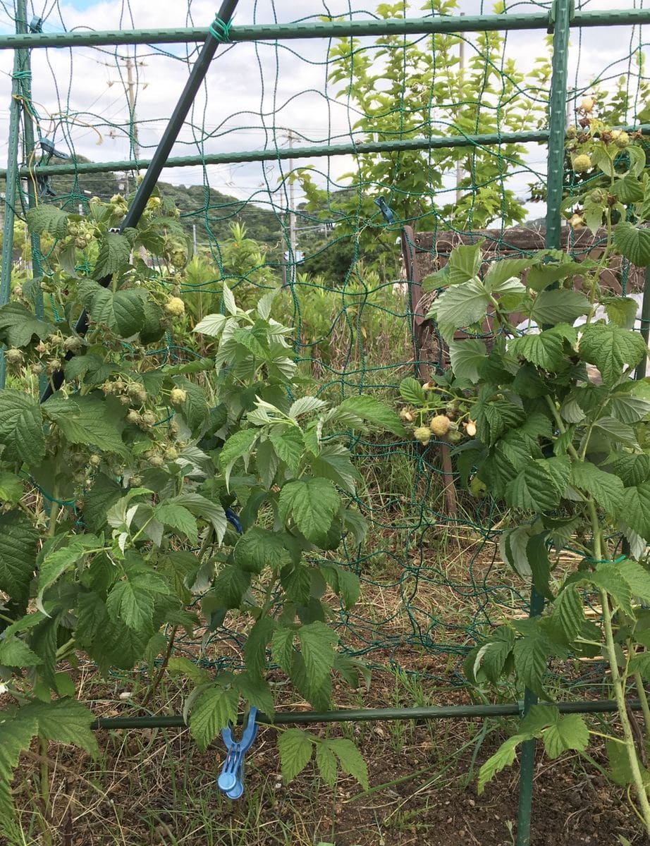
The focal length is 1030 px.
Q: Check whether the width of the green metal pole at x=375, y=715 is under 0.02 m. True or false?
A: true
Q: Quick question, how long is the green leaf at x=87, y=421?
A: about 0.090 m
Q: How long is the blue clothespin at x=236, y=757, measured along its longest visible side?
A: about 0.099 m
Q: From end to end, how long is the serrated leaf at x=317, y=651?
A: about 0.069 m
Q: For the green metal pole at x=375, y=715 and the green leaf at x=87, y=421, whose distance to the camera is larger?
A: the green metal pole
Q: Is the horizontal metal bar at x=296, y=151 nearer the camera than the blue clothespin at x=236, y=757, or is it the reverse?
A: the blue clothespin
